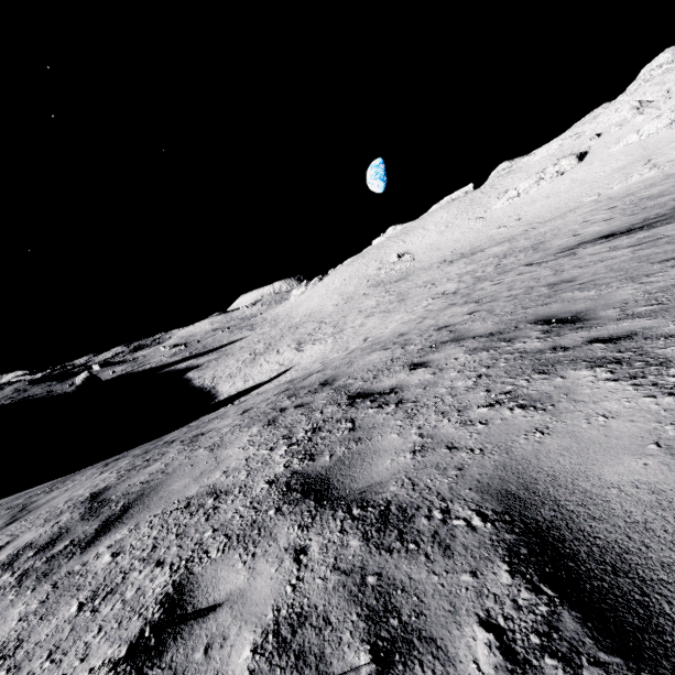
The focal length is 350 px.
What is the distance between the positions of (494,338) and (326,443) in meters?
3.03

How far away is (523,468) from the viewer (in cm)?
202

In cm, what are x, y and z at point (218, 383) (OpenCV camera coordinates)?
(-1448, 562, 4297)

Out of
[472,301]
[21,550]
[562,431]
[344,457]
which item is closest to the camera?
[562,431]

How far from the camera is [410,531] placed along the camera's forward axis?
1859mm

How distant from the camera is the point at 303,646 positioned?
4.70 ft

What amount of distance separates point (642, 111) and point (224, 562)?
64.8m

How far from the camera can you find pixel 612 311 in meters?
4.27

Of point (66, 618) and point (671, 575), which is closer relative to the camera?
point (671, 575)

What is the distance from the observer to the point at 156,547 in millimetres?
2724

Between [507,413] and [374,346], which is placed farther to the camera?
[374,346]

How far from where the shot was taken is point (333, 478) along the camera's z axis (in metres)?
2.70

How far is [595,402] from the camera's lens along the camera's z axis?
2.39m

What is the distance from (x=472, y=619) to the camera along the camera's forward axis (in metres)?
1.30

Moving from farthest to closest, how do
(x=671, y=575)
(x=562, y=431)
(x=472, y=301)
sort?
(x=472, y=301) > (x=562, y=431) > (x=671, y=575)

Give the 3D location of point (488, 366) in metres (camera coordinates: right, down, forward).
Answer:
(1.69, 0.32, 3.95)

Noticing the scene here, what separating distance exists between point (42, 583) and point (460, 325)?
276 inches

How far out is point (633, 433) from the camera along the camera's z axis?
6.42 ft

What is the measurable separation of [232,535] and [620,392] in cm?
282

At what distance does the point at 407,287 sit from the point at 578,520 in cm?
4030

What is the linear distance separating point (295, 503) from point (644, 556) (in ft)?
6.32

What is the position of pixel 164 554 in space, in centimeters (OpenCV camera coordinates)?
(-125, 157, 257)
